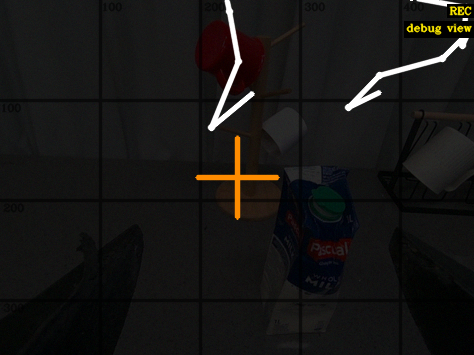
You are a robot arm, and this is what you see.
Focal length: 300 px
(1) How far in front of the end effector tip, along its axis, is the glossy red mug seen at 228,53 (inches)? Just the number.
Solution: 12.7
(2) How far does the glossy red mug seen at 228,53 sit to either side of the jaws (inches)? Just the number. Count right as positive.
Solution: -0.8
